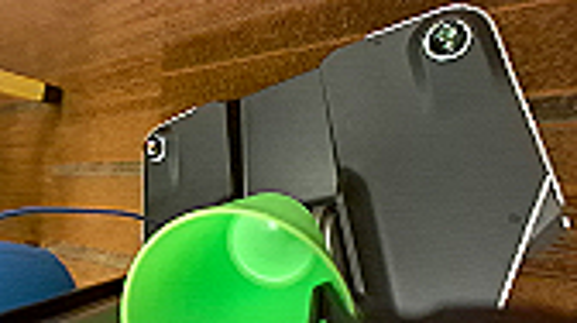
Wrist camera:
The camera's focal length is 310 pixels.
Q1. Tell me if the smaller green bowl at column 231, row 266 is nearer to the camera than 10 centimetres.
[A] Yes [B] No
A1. [B] No

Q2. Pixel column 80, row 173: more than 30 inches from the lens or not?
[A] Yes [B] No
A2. [A] Yes

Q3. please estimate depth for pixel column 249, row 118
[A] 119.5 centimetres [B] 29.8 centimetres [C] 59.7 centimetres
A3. [C] 59.7 centimetres

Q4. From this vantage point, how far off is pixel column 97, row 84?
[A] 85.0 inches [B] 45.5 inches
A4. [B] 45.5 inches

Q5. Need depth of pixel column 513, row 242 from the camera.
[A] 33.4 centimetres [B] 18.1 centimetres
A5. [A] 33.4 centimetres

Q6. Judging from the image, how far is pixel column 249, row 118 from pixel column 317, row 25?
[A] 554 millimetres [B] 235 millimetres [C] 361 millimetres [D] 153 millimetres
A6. [C] 361 millimetres

